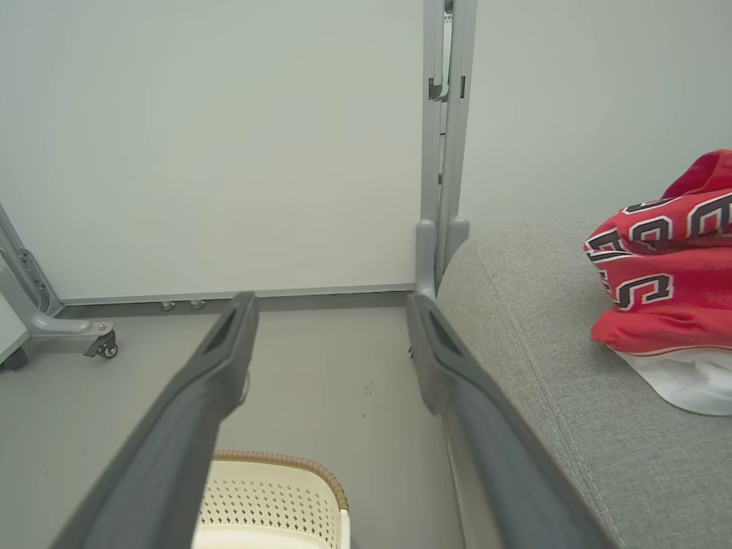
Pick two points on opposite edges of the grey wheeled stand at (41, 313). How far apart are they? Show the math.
True size ~ 28.2 cm
Edges: (0, 291), (115, 352)
Apparent size = sqrt((115 - 0)**2 + (352 - 291)**2) = 130 px
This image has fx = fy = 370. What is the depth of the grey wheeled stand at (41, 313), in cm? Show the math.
Distance = focal length * true size / apparent size = 370 * 28.2 / 130 = 80.3 cm
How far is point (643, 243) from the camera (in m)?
0.268
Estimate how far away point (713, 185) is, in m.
0.245
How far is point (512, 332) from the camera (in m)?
0.349
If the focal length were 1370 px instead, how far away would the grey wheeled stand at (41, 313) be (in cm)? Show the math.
Distance = focal length * true size / apparent size = 1370 * 28.2 / 130 = 297.2 cm
